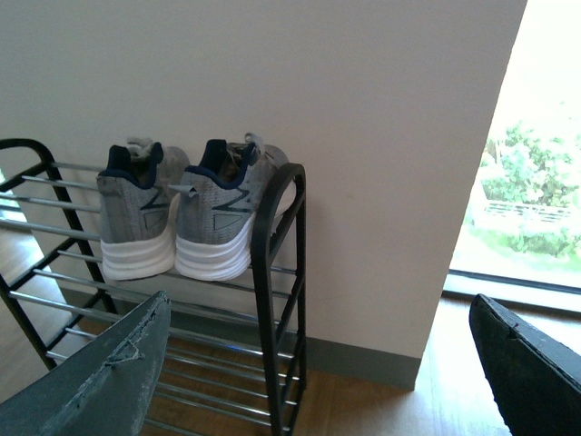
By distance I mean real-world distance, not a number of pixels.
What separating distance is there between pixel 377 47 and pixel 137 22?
1.148 feet

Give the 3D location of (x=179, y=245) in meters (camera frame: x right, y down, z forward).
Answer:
(-0.117, 0.025, 0.381)

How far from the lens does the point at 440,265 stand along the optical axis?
24.51 inches

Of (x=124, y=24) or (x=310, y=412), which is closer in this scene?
(x=124, y=24)

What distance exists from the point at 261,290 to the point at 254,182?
0.111m

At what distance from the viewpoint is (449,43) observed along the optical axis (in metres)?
0.448

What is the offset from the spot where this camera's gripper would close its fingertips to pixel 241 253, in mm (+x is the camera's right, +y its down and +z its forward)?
(-59, 10, 276)

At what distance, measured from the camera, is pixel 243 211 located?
0.363 metres

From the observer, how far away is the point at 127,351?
0.076m

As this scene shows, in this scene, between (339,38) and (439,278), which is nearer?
(339,38)

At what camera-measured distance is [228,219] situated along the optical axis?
35.6 centimetres

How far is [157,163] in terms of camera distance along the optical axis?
441 millimetres

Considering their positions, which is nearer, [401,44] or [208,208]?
[208,208]

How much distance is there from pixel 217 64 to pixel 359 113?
0.724 ft

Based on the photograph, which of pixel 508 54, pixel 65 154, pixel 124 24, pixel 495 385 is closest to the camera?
pixel 495 385

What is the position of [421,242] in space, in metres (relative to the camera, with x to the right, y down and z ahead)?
(0.220, 0.035, 0.606)

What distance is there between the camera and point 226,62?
526mm

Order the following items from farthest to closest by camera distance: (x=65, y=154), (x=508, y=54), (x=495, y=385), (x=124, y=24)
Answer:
1. (x=65, y=154)
2. (x=124, y=24)
3. (x=508, y=54)
4. (x=495, y=385)

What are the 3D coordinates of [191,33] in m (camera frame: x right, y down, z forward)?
(-0.143, -0.272, 0.517)

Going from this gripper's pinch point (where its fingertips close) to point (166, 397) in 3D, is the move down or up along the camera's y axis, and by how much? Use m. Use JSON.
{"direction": "down", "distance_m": 0.378}

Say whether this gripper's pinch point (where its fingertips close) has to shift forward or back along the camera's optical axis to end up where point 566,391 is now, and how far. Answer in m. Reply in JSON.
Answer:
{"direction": "back", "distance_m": 0.032}

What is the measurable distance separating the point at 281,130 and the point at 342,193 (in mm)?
140

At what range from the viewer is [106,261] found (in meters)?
0.396

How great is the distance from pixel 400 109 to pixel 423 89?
38 millimetres

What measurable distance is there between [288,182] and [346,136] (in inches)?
6.31

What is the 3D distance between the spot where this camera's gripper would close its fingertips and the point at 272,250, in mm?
317

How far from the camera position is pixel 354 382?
2.848ft
